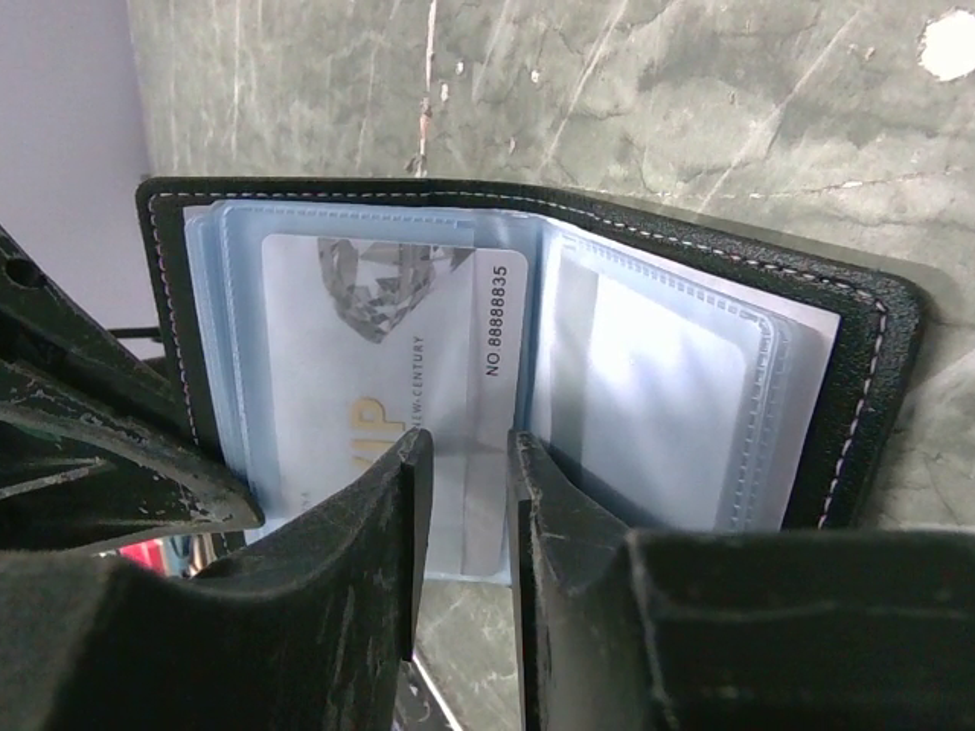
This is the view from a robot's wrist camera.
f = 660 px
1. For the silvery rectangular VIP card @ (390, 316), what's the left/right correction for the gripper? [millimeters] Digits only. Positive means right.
-15
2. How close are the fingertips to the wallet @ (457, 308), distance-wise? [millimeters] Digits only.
35
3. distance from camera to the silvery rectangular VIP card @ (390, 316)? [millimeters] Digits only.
133
